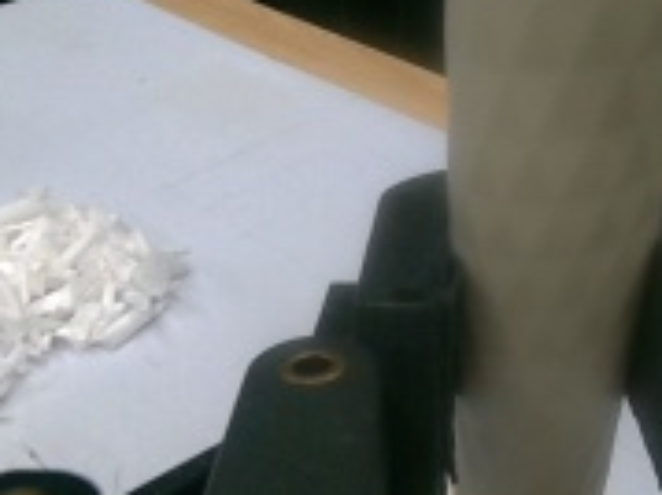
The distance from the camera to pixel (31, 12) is sixty-one centimetres.
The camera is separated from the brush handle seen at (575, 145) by seven centimetres.
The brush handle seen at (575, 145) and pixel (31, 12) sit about sixty-one centimetres from each other.
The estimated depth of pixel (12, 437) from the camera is thirty centimetres.
